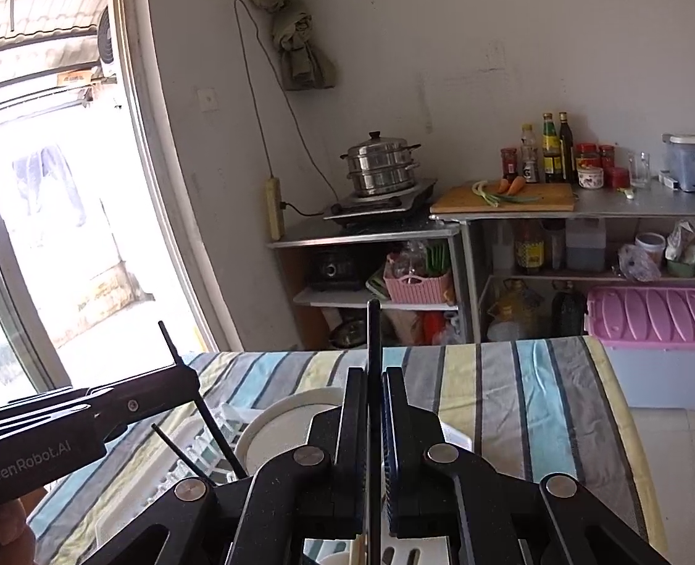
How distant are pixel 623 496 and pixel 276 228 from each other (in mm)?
1360

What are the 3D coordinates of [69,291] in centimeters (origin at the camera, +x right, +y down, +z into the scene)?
(-257.1, 7.5, 282.1)

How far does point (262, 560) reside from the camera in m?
0.049

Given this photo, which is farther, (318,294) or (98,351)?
(98,351)

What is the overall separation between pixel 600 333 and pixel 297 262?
3.845 ft

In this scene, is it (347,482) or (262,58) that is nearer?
(347,482)

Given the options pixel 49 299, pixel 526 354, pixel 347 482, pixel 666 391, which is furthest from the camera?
pixel 49 299

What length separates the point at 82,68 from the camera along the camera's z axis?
2040 millimetres

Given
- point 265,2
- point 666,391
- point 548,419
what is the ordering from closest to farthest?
point 548,419
point 666,391
point 265,2

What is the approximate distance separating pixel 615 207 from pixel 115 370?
2893 mm

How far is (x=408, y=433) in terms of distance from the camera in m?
0.087

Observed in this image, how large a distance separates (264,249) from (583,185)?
119.3 cm

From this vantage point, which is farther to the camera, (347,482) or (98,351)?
(98,351)

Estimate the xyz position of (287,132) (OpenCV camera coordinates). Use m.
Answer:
(-0.258, -0.628, 1.500)

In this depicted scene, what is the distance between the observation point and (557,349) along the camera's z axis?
1.502ft

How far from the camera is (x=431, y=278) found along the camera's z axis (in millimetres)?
1199

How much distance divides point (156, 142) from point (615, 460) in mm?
1385

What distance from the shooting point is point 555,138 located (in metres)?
1.158

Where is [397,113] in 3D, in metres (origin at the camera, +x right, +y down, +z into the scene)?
(0.201, -0.710, 1.478)

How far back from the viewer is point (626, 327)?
97.2cm

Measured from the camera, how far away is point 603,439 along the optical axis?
301mm

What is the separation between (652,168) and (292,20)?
5.153ft

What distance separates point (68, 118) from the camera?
231.5cm
